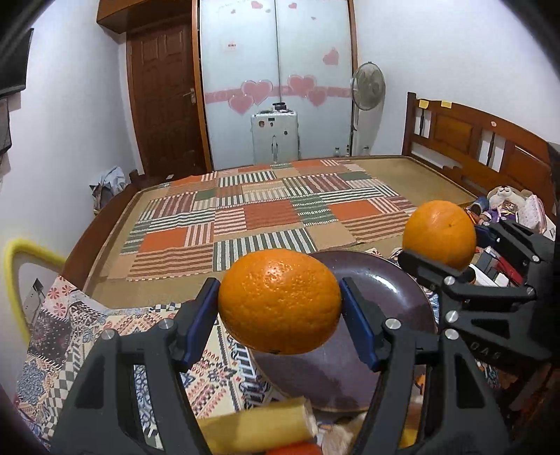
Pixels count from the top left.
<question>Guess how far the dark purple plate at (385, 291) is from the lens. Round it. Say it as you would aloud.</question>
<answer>twenty-two centimetres</answer>
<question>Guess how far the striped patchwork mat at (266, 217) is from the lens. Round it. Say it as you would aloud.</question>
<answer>seventy-five centimetres</answer>
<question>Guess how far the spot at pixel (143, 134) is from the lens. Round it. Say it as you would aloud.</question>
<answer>two hundred three centimetres</answer>
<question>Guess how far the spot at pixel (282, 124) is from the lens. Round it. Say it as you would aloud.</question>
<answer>one hundred fifty-two centimetres</answer>
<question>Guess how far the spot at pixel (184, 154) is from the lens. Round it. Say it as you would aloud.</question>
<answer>two hundred thirty-one centimetres</answer>
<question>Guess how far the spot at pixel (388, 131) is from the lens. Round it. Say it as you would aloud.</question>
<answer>one hundred fifty-nine centimetres</answer>
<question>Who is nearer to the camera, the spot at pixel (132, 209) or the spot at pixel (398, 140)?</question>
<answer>the spot at pixel (132, 209)</answer>
